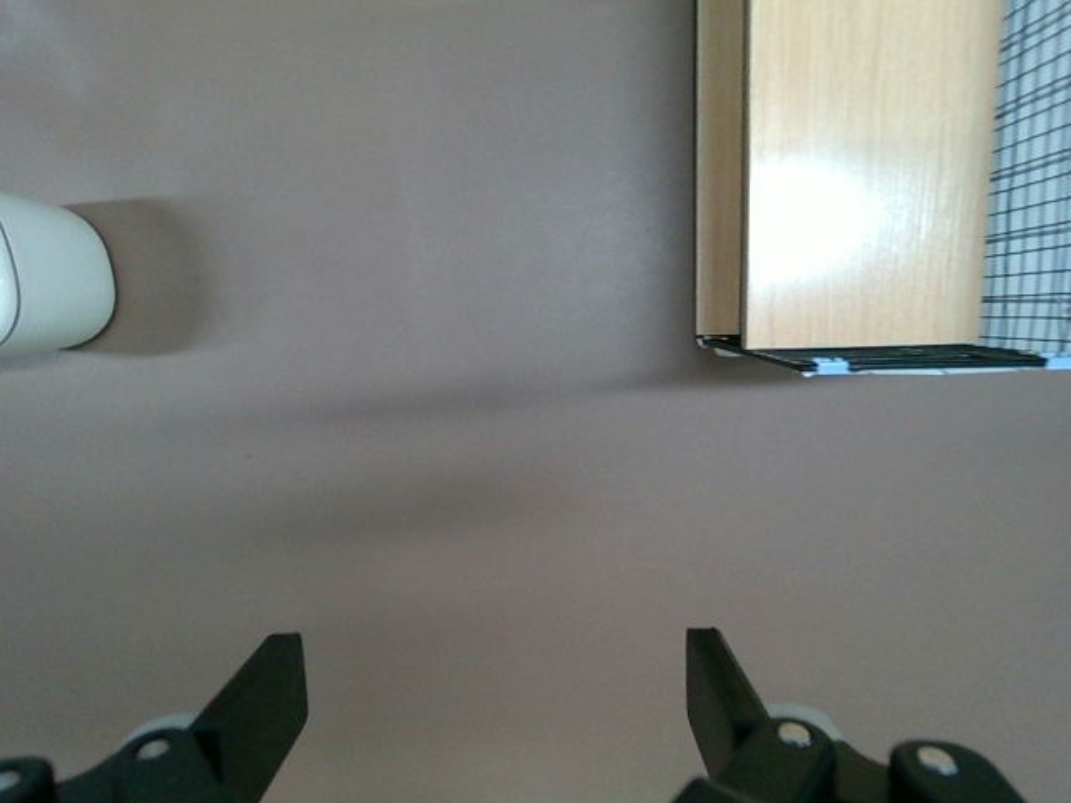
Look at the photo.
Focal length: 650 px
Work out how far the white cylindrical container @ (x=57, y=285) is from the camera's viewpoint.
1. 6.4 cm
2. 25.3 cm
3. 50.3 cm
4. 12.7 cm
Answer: 3
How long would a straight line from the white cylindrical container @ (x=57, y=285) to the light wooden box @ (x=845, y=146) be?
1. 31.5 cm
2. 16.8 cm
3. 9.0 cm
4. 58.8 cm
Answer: 4
